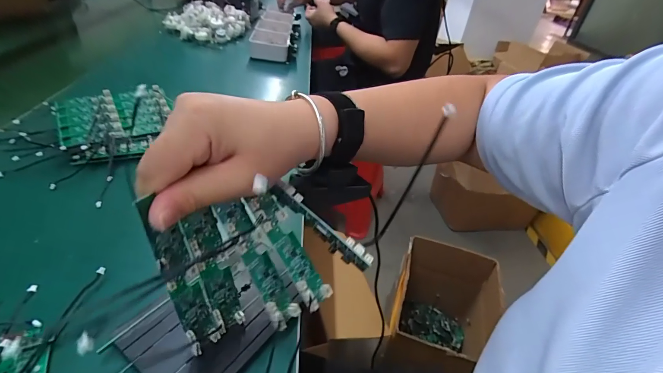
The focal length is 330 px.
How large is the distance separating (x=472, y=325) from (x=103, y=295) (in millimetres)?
941

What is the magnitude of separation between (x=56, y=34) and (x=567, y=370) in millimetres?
1350

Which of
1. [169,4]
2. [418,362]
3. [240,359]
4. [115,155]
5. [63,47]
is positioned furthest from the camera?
[169,4]

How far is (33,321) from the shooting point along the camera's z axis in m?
0.265

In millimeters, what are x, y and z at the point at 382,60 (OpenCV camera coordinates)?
(135, -335, 878)

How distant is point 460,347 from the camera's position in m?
0.964

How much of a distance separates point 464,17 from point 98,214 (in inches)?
103.76

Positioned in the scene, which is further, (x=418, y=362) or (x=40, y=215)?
(x=418, y=362)

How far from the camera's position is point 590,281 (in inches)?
7.83

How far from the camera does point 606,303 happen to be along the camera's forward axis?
0.601 ft

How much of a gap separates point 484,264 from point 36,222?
3.146 feet

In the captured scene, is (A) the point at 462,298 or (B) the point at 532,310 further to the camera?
(A) the point at 462,298

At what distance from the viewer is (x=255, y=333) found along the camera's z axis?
0.274 m

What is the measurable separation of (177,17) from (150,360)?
0.920 metres

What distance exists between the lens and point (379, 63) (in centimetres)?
88.3

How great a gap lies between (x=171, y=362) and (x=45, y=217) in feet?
0.784

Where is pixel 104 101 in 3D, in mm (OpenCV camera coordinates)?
(-336, -125, 488)

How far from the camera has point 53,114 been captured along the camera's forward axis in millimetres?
466

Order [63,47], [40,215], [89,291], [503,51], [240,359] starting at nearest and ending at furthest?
[240,359], [89,291], [40,215], [63,47], [503,51]

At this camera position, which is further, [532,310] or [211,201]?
[532,310]

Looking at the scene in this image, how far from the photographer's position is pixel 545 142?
26.5 centimetres

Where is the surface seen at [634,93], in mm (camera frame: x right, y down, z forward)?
(199, -61, 217)

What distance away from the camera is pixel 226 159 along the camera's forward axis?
21.1 cm
